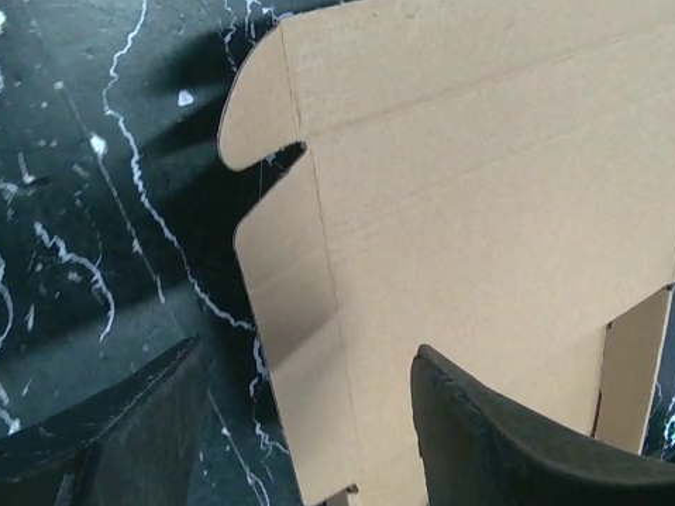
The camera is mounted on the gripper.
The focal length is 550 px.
Prompt: Work out how far the spot at column 572, row 164 is from the camera's viewpoint.
Response: 20 centimeters

Prompt: does the spot at column 488, row 484 sit further than 10 centimeters away from the lens
Response: nope

Prompt: The spot at column 130, row 357 and the spot at column 41, row 38: which one is nearer to the camera?
Response: the spot at column 41, row 38

Prompt: Between the spot at column 130, row 357 and the spot at column 42, row 284, how far is it?
Response: 4 centimeters

